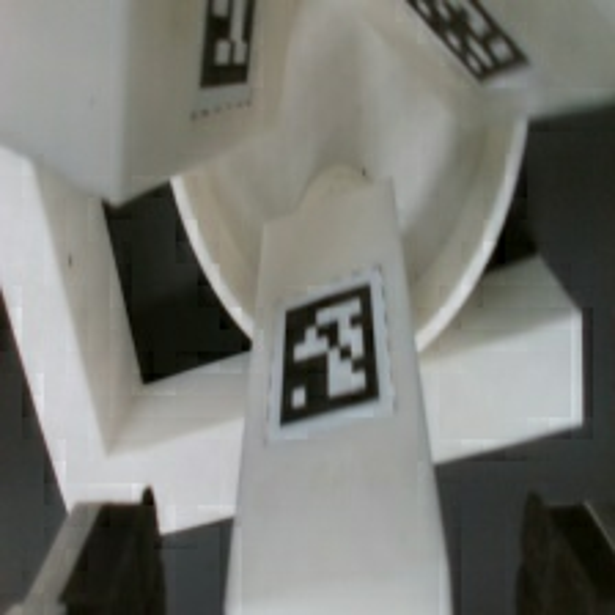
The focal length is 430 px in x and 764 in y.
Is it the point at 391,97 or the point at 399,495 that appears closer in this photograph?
the point at 399,495

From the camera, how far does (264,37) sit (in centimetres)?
11.1

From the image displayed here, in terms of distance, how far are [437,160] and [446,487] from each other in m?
0.077

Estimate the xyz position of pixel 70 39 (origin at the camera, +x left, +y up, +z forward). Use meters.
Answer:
(0.036, 0.022, 0.064)

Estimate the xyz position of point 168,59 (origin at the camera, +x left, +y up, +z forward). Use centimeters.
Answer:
(2.5, 2.4, 7.5)

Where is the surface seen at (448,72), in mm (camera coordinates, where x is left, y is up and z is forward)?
(-35, 33, 113)

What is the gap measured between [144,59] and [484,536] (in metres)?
0.166

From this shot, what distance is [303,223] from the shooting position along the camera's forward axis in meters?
0.118

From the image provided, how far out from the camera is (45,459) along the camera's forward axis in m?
0.188

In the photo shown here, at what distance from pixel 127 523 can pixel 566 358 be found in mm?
121

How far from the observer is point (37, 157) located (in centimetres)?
6.9

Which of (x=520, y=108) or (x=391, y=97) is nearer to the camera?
(x=520, y=108)

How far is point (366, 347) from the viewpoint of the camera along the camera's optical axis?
0.298 feet

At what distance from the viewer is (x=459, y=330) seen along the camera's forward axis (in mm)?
138

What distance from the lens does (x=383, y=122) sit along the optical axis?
144 millimetres

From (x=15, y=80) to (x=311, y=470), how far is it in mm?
60

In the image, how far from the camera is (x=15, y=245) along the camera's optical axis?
13.5 centimetres

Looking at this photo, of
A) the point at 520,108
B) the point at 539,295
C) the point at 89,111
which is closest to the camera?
the point at 89,111

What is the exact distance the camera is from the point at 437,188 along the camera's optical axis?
14.5 centimetres

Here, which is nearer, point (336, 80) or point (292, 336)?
point (292, 336)

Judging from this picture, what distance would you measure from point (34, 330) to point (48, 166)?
0.088 metres

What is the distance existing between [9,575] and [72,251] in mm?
121

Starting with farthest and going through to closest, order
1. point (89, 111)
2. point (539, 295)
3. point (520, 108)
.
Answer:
point (539, 295), point (520, 108), point (89, 111)
